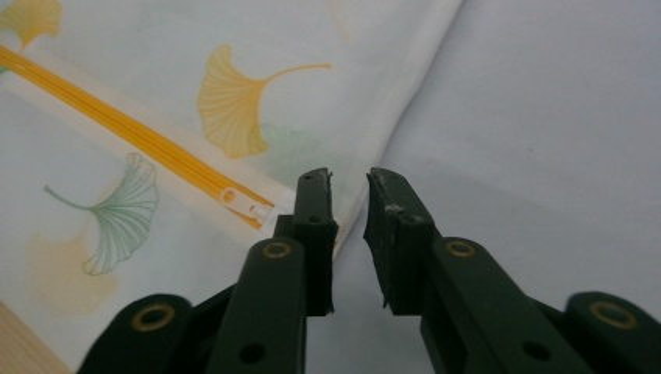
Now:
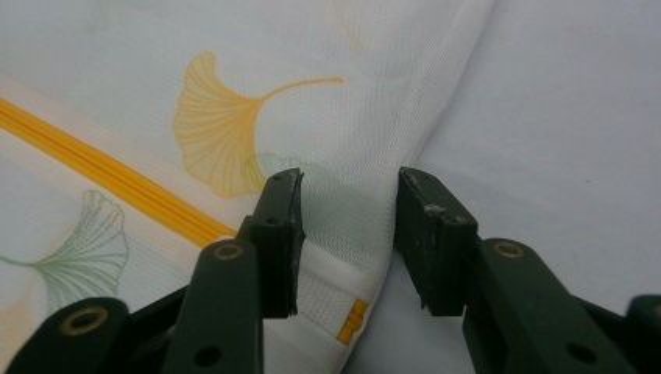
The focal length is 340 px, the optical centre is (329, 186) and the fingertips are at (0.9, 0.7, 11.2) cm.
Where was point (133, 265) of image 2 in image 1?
[161, 210]
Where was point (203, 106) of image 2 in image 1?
[220, 87]
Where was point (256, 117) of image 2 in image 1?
[260, 95]
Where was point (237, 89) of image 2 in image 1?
[247, 73]
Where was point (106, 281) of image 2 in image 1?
[142, 221]
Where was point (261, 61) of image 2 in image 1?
[266, 51]
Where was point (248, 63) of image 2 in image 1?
[256, 52]
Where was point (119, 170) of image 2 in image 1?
[154, 137]
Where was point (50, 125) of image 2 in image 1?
[104, 103]
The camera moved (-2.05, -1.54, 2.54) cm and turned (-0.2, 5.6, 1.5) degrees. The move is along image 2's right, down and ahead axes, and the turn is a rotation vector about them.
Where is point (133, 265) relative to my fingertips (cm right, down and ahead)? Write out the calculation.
Match in image 1: (161, 210)
Lens distortion: small
Corrected for the turn = (161, 210) rotated by (0.2, -5.6, -1.5) degrees = (118, 215)
Shift in y = 215 − 265 = -50 px
Pixels from centre = 215 − 186 = 29 px
Depth = (focal length × move down − pixels from centre × move ahead) / shift = (340 × (-1.54) − 29 × 2.54) / (-50) = (-523.6 − 73.66) / (-50) = -597.26 / (-50) = 11.9 cm
Right of the camera = (x − centre x) × depth / focal length = (133 − 329) × 11.9 / 340 = -6.9 cm
Down from the camera = (y − centre y) × depth / focal length = (265 − 186) × 11.9 / 340 = 2.8 cm
Offset = (right, down, depth) − fingertips = (-6.9, 2.8, 11.9) − (0.9, 0.7, 11.2) = (-7.8, 2.1, 0.7) cm
Between the fingers? no
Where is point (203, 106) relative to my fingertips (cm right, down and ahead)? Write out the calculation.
Match in image 1: (220, 87)
Lens distortion: small
Corrected for the turn = (220, 87) rotated by (0.2, -5.6, -1.5) degrees = (179, 85)
Shift in x = 179 − 203 = -24 px
Pixels from centre = 179 − 329 = -150 px
Depth = (focal length × move right − pixels from centre × move ahead) / shift = (340 × (-2.05) − (-150) × 2.54) / (-24) = (-697 − (-381)) / (-24) = -316 / (-24) = 13.2 cm
Right of the camera = (x − centre x) × depth / focal length = (203 − 329) × 13.2 / 340 = -4.9 cm
Down from the camera = (y − centre y) × depth / focal length = (106 − 186) × 13.2 / 340 = -3.1 cm
Offset = (right, down, depth) − fingertips = (-4.9, -3.1, 13.2) − (0.9, 0.7, 11.2) = (-5.8, -3.8, 2.0) cm
Between the fingers? no
